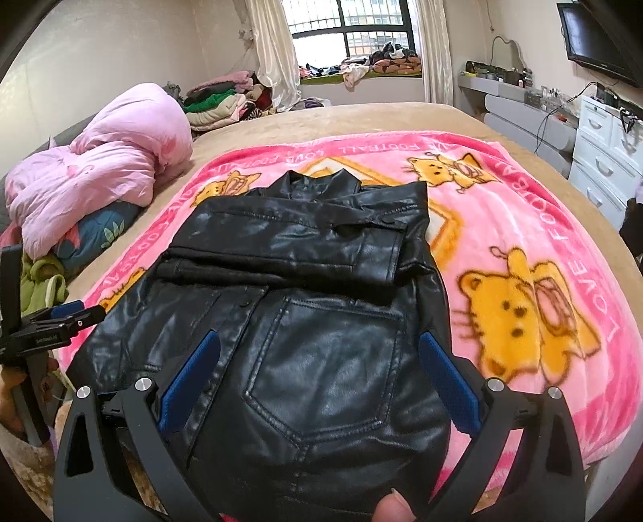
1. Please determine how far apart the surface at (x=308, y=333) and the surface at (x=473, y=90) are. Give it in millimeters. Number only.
2963
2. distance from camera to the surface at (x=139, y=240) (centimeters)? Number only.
52.7
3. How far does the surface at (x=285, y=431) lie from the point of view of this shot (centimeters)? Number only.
16.8
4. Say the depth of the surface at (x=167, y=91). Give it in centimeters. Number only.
148.2
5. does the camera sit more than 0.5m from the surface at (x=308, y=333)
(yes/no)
No
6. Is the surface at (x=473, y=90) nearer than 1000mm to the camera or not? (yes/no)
No
